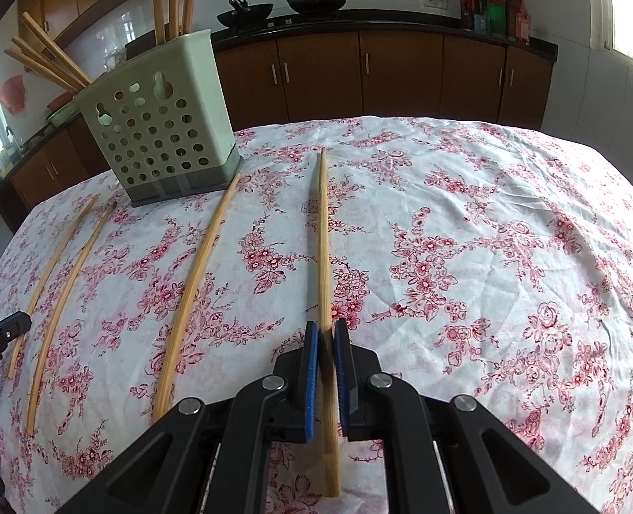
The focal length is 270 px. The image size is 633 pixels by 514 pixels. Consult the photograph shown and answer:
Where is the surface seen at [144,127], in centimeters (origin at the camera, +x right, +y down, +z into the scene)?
(-14.9, -11.2, 18.1)

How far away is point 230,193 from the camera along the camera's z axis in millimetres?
224

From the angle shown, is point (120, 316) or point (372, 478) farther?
point (120, 316)

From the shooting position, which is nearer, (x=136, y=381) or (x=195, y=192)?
(x=136, y=381)

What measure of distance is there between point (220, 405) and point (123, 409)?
0.098 meters

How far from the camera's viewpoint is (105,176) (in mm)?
335

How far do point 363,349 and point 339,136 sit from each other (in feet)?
0.825

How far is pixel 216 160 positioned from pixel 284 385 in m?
0.203

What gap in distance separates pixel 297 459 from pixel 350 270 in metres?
0.106

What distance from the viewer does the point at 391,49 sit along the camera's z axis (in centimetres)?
97.9

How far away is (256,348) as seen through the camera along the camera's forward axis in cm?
13.2

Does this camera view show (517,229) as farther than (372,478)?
Yes

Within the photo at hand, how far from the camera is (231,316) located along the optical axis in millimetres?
146

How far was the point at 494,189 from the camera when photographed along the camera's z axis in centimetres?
20.0

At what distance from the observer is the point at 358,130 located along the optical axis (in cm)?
29.2

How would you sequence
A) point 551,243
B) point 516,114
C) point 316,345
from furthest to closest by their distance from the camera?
point 516,114, point 551,243, point 316,345

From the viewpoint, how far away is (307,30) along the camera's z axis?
927mm

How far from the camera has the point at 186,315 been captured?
14.7 centimetres

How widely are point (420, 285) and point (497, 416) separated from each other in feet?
0.276

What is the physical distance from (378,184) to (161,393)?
0.698 feet

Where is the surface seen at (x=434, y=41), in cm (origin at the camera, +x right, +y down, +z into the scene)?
(55.4, -104.8, 91.3)

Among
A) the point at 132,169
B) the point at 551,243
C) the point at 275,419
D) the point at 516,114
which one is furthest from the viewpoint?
the point at 516,114

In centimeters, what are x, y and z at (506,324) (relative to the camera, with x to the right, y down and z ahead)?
(10.3, 3.6, 11.9)
